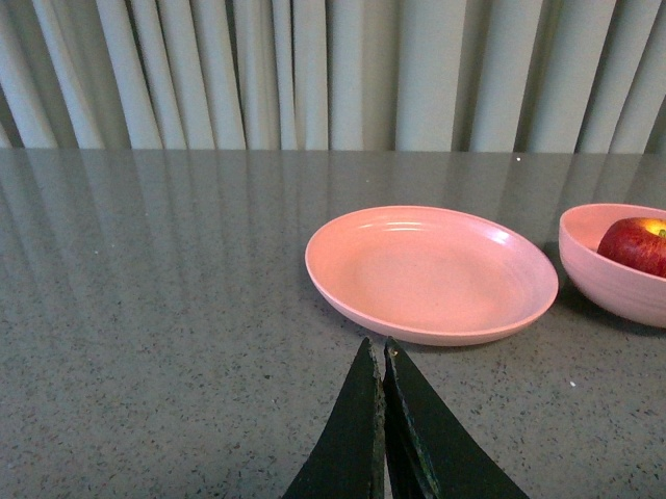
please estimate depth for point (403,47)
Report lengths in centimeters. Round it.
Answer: 64
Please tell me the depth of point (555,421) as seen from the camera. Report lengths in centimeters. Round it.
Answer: 23
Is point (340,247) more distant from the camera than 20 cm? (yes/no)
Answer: Yes.
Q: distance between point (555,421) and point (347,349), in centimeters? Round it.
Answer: 13
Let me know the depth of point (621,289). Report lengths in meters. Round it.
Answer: 0.27
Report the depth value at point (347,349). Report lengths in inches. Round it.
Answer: 11
